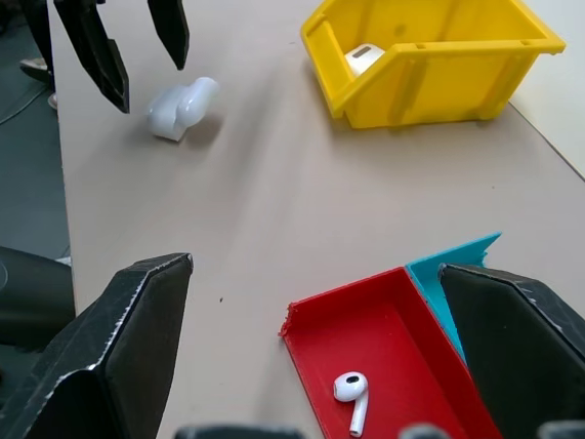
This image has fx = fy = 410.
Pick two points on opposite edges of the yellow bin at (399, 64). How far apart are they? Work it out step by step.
Physical size ≈ 17.6 cm
Endpoints: (314, 64), (532, 64)
Apparent size = 532 − 314 = 218 px
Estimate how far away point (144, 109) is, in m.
0.34
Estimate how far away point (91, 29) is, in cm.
25.5
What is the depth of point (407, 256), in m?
0.28
